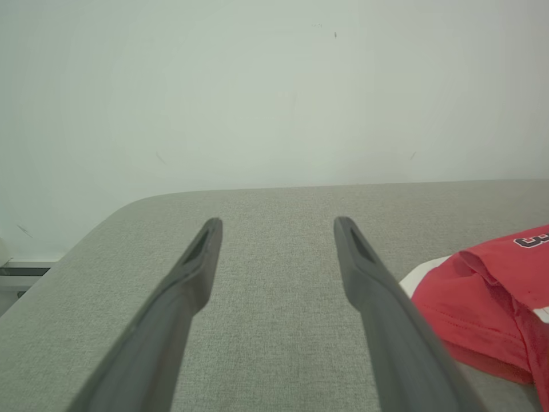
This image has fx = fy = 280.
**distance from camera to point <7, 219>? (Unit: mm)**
~778 mm

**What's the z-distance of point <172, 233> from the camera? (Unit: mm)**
~393 mm

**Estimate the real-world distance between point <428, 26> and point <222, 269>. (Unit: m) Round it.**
~0.60 m

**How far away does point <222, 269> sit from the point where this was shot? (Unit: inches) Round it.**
~12 in

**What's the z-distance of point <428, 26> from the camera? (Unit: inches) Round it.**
~21 in

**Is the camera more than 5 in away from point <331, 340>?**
Yes

